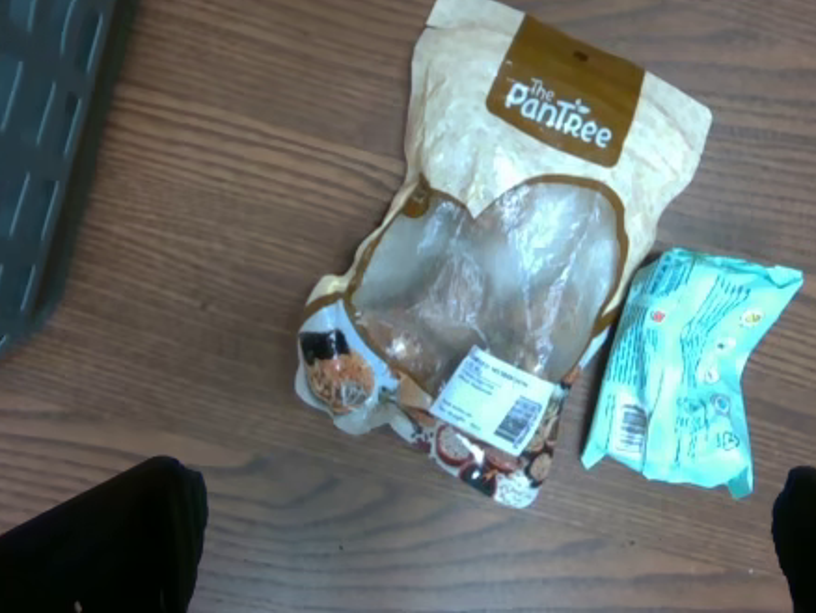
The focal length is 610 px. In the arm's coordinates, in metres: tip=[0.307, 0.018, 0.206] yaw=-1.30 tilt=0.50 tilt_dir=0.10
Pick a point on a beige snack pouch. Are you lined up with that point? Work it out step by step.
Beige snack pouch: pixel (455, 330)
Spot straight below the gripper: (444, 366)
Offset right in the picture ≈ 0.004 m
Offset up in the picture ≈ 0.017 m
Picture right, in the arm's axes = (cos(yaw), sin(yaw)) = (cos(-1.30), sin(-1.30)) = (0.267, -0.964)
Picture up, in the arm's axes = (-sin(yaw), cos(yaw)) = (0.964, 0.267)
Move = offset right × picture right + offset up × picture up = 0.004 × (0.267, -0.964) + 0.017 × (0.964, 0.267) = (0.017, 0.001) m
New position = tip + move = (0.307, 0.018) + (0.017, 0.001) = (0.324, 0.019) m
Length of the move = √(0.017² + 0.001²) = 0.017 m
Lined up (within 0.02 m)? 0.017 < 0.02, so yes
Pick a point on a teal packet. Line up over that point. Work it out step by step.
Teal packet: pixel (708, 302)
Spot straight below the gripper: (444, 366)
Offset right in the picture ≈ 0.124 m
Offset up in the picture ≈ 0.031 m
Picture right, in the arm's axes = (cos(yaw), sin(yaw)) = (cos(-1.30), sin(-1.30)) = (0.267, -0.964)
Picture up, in the arm's axes = (-sin(yaw), cos(yaw)) = (0.964, 0.267)
Move = offset right × picture right + offset up × picture up = 0.124 × (0.267, -0.964) + 0.031 × (0.964, 0.267) = (0.063, -0.111) m
New position = tip + move = (0.307, 0.018) + (0.063, -0.111) = (0.370, -0.093) m
Length of the move = √(0.063² + (-0.111)²) = 0.128 m
Lined up to begin with (within 0.02 m)? 0.128 ≥ 0.02, so no
